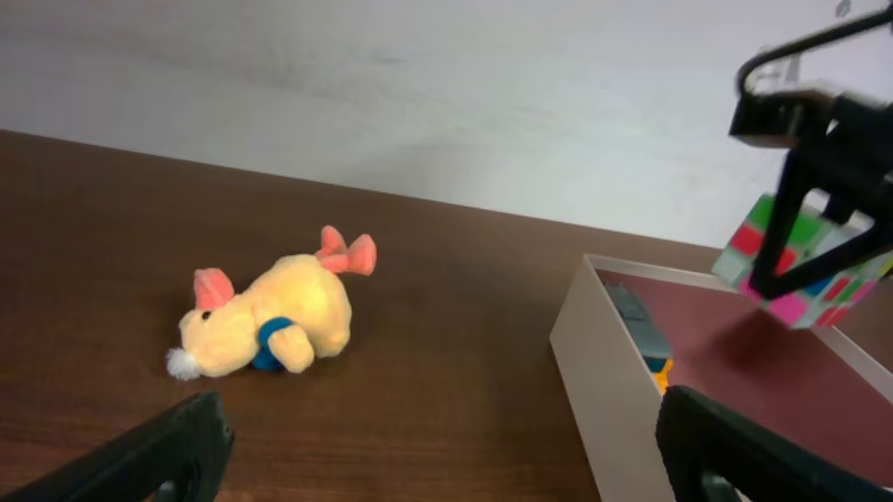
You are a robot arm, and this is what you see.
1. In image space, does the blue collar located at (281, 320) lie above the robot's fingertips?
yes
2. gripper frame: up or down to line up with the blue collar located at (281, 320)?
down
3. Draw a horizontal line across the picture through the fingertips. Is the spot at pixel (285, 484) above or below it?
below
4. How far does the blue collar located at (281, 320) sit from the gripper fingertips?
23.1 cm
